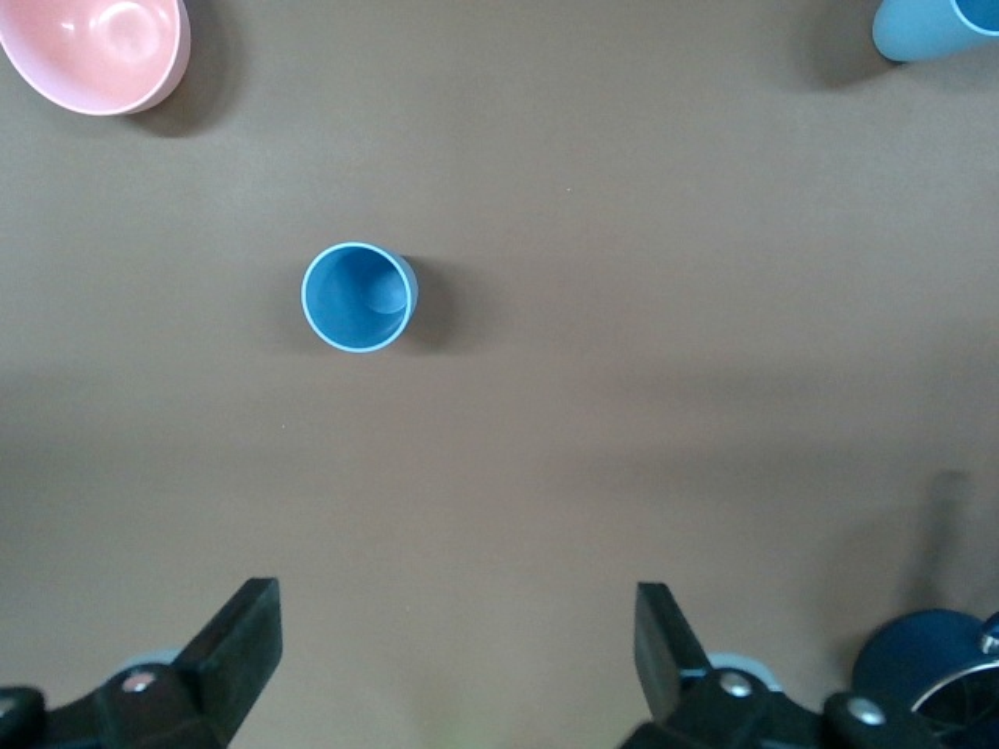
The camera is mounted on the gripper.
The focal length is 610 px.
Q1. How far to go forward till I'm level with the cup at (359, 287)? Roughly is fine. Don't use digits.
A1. thirty-eight centimetres

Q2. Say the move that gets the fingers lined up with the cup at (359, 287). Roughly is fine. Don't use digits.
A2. left: eleven centimetres; up: nine centimetres

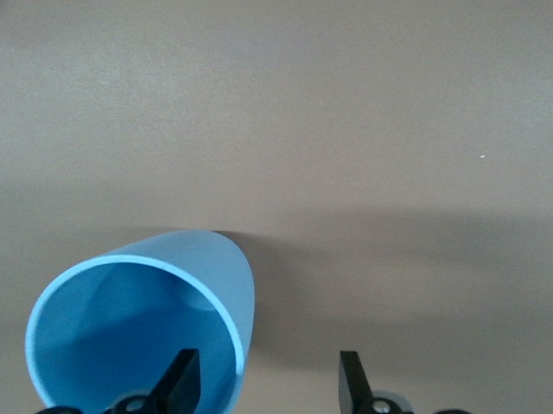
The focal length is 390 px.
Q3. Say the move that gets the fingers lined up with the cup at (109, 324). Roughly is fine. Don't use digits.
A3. left: eight centimetres; up: one centimetre

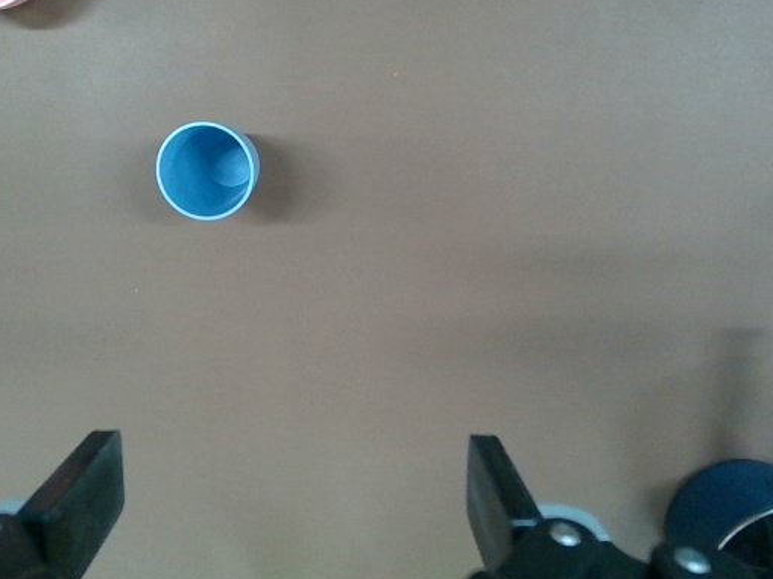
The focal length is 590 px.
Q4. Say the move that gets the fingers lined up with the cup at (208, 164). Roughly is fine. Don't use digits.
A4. left: eleven centimetres; up: eight centimetres

